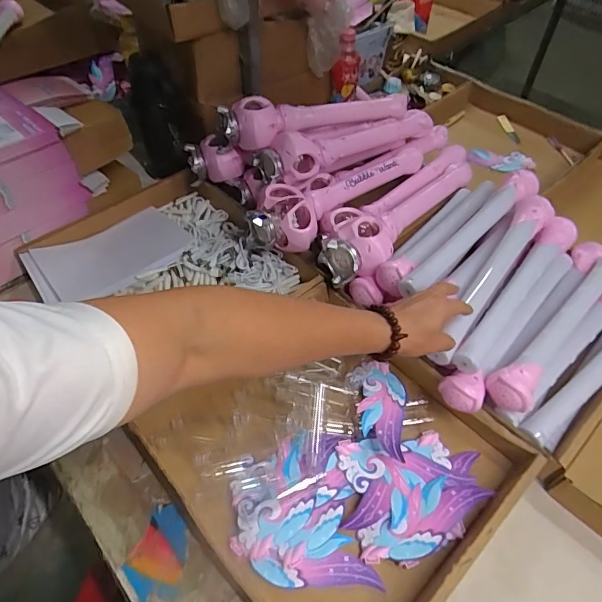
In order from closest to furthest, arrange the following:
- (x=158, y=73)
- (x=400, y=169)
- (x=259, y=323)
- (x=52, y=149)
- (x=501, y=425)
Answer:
(x=259, y=323) < (x=501, y=425) < (x=52, y=149) < (x=158, y=73) < (x=400, y=169)

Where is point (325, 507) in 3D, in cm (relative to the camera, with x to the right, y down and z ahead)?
(2.8, 24.4, 52.5)

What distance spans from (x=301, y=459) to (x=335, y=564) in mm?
121

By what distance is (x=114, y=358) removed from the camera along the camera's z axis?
247 mm

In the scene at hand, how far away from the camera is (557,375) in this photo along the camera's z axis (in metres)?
0.582

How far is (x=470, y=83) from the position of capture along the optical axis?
1.134 metres

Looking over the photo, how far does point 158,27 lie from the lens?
29.62 inches

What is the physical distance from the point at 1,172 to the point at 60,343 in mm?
556

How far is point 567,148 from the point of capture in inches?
40.50

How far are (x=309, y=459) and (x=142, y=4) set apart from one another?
0.752 meters

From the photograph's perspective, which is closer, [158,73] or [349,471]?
[349,471]

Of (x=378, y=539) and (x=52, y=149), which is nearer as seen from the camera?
(x=378, y=539)

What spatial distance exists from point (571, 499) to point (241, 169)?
72.0cm

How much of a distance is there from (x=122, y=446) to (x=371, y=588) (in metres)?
0.345

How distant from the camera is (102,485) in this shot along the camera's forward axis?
548mm

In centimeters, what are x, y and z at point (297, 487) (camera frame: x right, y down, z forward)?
(-0.4, 21.9, 52.1)

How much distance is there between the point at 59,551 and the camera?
3.730 ft

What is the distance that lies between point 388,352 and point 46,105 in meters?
0.690

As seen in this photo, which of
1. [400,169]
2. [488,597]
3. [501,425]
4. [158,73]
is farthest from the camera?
[400,169]

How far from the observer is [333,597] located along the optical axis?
479mm

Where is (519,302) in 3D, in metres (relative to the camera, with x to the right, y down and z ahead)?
(0.304, 0.003, 0.617)

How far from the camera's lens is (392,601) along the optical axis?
475mm

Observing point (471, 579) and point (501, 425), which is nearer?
point (471, 579)
